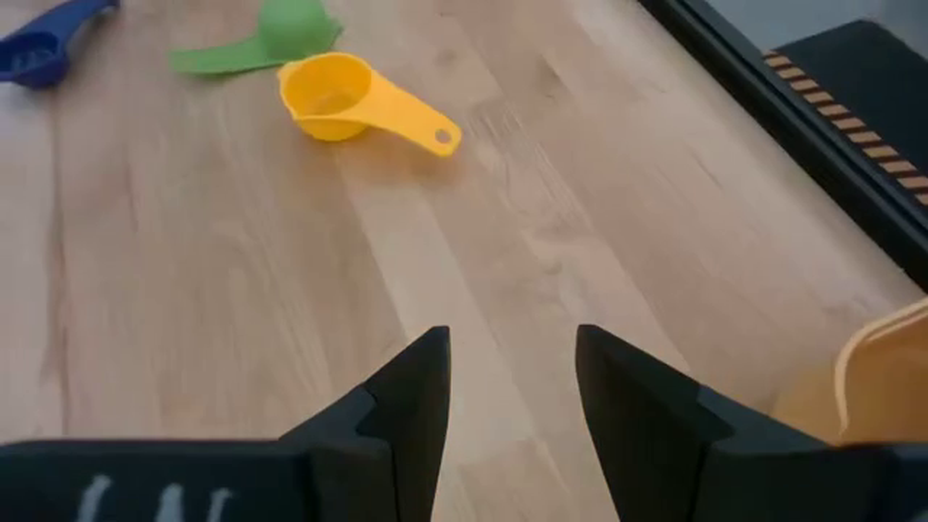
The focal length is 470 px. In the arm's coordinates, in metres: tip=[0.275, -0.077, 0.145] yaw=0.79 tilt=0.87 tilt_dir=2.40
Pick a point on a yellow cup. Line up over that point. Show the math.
Yellow cup: at (340, 89)
Going straight down, the gripper lands at: (498, 447)
Offset right in the image ≈ -0.112 m
Offset up in the image ≈ 0.248 m
Image right, in the arm's axes = (cos(yaw), sin(yaw)) = (cos(0.79), sin(0.79)) = (0.704, 0.710)
Image up, in the arm's axes = (-sin(yaw), cos(yaw)) = (-0.710, 0.704)
Move = offset right · image right + offset up · image up = -0.112 · (0.704, 0.710) + 0.248 · (-0.710, 0.704) = (-0.255, 0.095) m
Target = tip + move = (0.275, -0.077) + (-0.255, 0.095) = (0.020, 0.018) m
Length of the move = √((-0.255)² + 0.095²) = 0.272 m
Already lined up (within 0.02 m)? 0.272 ≥ 0.02, so no
